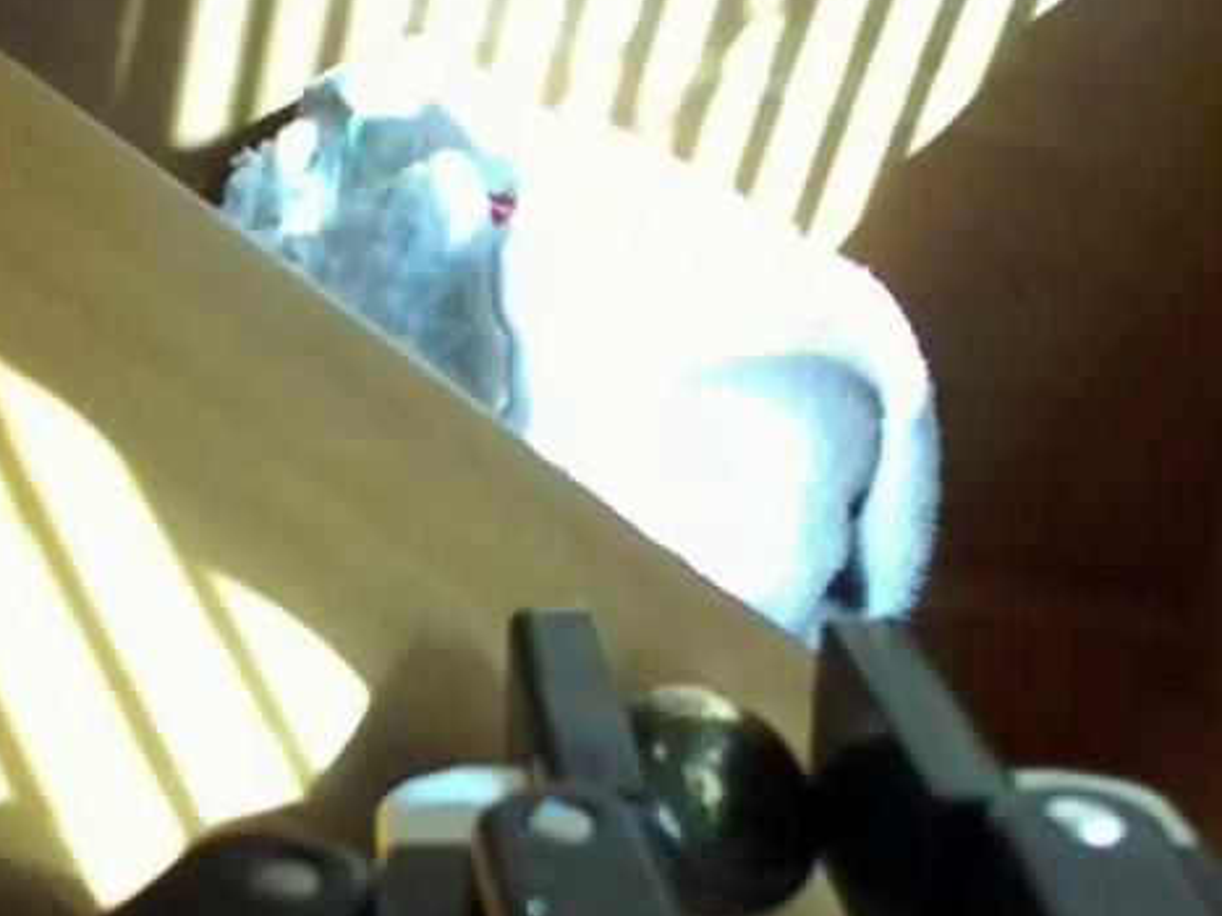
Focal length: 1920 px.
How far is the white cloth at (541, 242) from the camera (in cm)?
35.0
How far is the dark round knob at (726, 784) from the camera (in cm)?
16.8
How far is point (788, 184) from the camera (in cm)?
36.8
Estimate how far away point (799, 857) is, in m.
0.16
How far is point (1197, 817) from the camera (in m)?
0.40
